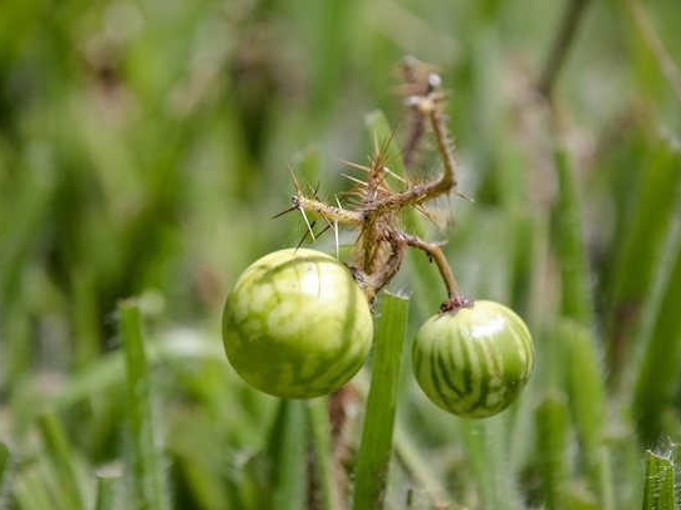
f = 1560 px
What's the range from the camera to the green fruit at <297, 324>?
roughly 24.8 centimeters

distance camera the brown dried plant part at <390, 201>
roughly 26.5 centimeters

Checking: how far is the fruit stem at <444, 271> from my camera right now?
roughly 26.7 centimeters

